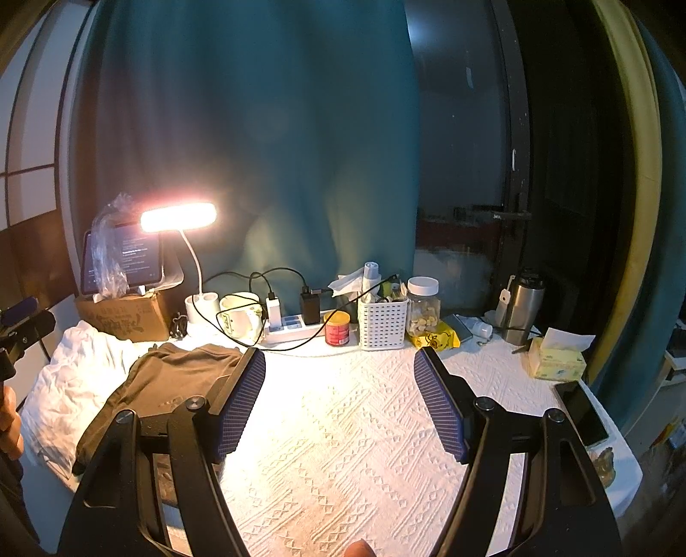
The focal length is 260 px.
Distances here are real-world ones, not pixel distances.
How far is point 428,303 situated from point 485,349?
0.180 meters

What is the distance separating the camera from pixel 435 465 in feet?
0.917

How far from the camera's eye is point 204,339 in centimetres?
56.0

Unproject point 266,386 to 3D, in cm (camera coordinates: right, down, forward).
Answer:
(-13.4, 19.4, 44.1)

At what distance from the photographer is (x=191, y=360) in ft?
1.509

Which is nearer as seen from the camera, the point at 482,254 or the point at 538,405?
the point at 538,405

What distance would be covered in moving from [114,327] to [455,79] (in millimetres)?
1032

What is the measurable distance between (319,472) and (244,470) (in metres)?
0.103

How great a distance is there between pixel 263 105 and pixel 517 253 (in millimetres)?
689

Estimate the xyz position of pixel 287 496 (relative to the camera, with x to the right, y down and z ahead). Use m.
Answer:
(-0.066, 0.273, 0.245)

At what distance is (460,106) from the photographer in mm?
488

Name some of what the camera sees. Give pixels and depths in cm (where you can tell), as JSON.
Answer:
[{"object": "white basket", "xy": [382, 321], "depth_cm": 52.0}, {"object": "power strip", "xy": [296, 330], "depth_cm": 57.9}, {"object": "red tin", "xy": [337, 328], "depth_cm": 54.7}, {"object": "jar", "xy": [423, 306], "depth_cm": 51.2}, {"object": "steel flask", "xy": [521, 309], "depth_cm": 47.7}, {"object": "phone", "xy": [581, 411]}]

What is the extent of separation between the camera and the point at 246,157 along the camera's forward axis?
1.520ft

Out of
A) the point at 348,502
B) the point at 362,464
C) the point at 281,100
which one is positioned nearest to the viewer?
the point at 348,502

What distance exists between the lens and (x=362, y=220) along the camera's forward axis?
0.510 m

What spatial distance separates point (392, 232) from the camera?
0.510 meters

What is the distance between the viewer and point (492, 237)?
0.620 metres

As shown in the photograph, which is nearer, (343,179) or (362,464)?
(362,464)
